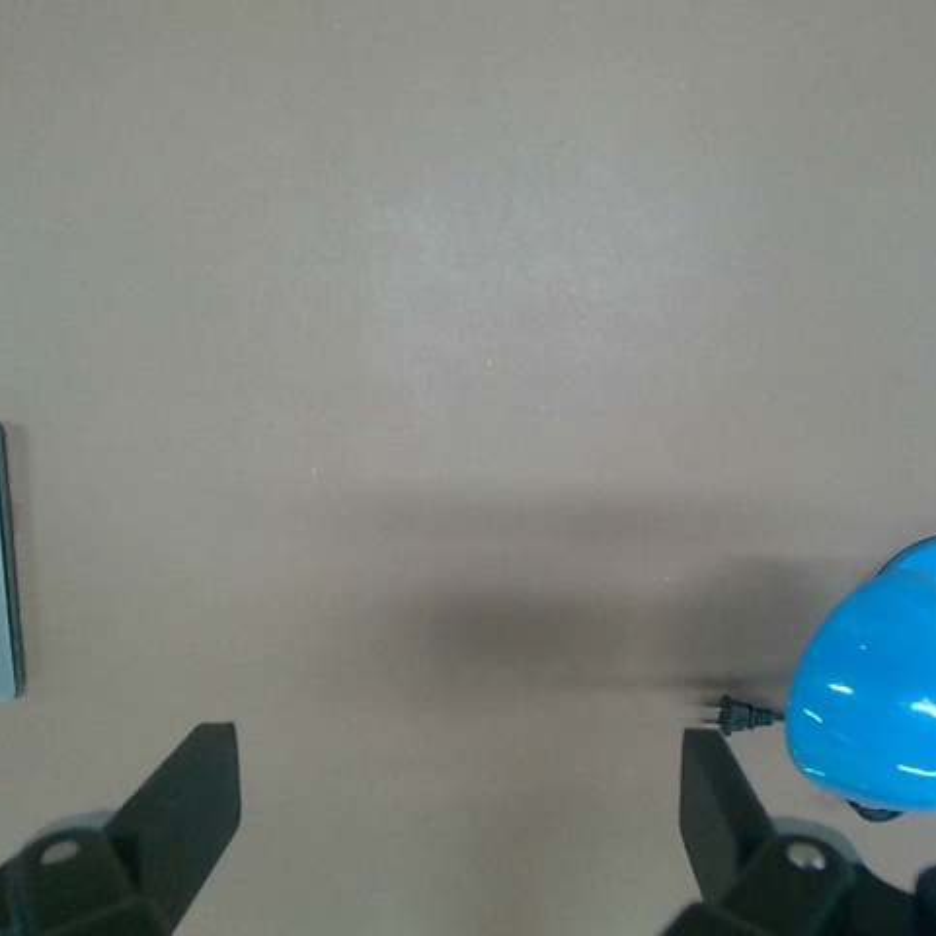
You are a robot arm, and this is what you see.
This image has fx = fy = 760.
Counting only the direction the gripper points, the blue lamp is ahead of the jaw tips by 14.3cm.
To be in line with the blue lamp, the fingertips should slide 17.9cm right.
